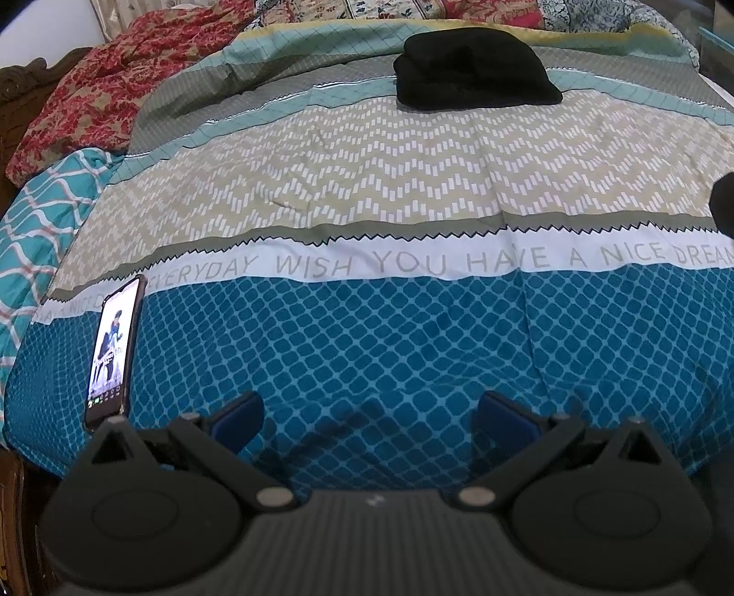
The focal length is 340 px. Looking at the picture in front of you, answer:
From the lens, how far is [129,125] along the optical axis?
1.709 ft

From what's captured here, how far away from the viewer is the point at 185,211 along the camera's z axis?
1.061ft

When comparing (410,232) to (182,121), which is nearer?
(410,232)

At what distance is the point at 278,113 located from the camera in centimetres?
43.4

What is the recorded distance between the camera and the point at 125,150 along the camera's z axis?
0.527 m

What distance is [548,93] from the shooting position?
1.046 ft

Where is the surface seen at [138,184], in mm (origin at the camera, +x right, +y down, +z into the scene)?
(-389, -214, 431)

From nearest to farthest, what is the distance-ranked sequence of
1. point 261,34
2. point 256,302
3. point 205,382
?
point 205,382, point 256,302, point 261,34

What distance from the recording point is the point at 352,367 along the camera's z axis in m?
0.199

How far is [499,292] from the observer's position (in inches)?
8.27

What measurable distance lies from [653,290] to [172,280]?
384 millimetres

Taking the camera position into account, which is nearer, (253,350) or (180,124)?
(253,350)

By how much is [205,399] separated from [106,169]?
663 millimetres

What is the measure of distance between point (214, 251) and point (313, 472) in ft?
0.689

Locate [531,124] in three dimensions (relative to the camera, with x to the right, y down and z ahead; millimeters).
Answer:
(175, -213, 310)

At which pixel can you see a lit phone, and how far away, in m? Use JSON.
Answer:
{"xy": [115, 349], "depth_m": 0.243}

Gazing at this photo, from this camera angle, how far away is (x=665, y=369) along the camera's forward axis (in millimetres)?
146

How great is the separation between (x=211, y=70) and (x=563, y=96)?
0.648 metres

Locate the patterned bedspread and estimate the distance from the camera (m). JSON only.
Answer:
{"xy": [390, 193], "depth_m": 0.280}
